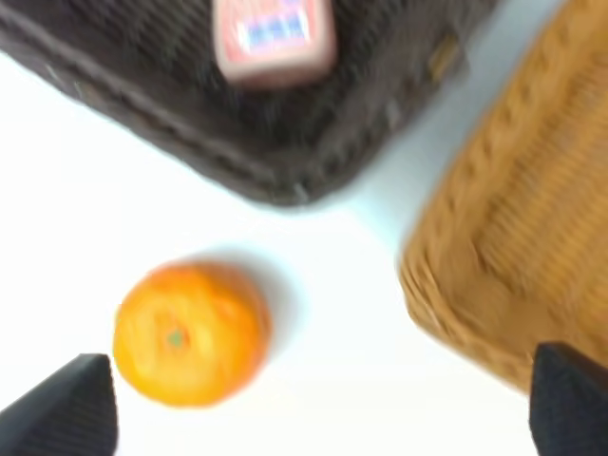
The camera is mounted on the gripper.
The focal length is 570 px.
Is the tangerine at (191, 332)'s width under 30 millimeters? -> Nope
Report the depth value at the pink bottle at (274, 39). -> 239 millimeters
